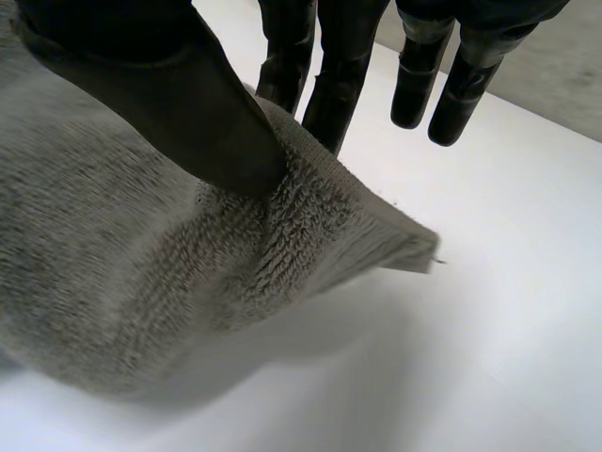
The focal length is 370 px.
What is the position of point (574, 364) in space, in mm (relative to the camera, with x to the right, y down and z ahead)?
(182, 93, 241)

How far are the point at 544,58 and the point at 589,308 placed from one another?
472 millimetres

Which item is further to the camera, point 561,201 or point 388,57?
point 388,57

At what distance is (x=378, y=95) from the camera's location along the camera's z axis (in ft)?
1.661

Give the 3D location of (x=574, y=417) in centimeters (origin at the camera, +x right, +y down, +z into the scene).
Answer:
(16.4, 11.6, 21.8)

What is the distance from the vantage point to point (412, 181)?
1.150ft

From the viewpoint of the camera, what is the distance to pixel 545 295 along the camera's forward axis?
0.901 ft

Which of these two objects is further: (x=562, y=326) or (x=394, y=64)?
(x=394, y=64)

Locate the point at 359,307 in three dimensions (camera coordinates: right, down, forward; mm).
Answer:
(42, 57, 249)

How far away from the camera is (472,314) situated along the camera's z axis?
254mm

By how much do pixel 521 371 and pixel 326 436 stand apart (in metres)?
0.134

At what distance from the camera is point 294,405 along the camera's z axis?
207mm

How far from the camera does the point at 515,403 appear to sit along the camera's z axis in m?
0.222

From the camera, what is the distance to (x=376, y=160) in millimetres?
366

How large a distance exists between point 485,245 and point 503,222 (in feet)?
0.145

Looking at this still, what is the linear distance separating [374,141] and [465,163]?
10.1cm

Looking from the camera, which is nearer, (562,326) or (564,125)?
(562,326)

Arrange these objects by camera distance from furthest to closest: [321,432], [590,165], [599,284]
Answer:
1. [590,165]
2. [599,284]
3. [321,432]

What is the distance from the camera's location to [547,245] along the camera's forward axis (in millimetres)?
316

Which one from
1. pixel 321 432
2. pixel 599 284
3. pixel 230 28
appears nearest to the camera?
pixel 321 432

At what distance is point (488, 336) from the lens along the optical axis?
0.805ft

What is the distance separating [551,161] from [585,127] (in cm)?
18.8

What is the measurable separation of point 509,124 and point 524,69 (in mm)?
145
